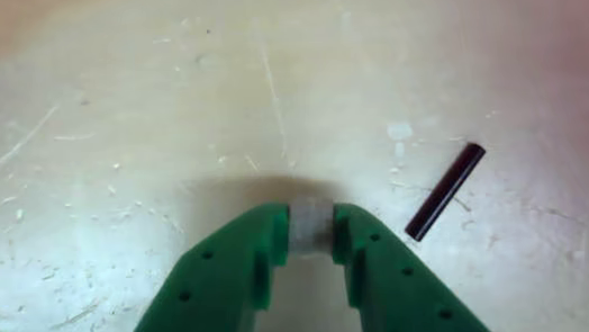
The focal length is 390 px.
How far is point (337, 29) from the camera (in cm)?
15.4
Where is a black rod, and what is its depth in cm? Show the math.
Pixel: (444, 191)
Endpoints: (411, 236), (479, 144)
Size in pixels = sqrt((479 - 411)^2 + (236 - 144)^2) = 114 px
Physical size: about 4.4 cm
Depth = focal length * physical size / size in pixels = 390 * 4.4 / 114 = 15.1 cm
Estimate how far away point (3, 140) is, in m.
0.15
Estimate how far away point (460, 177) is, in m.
0.15
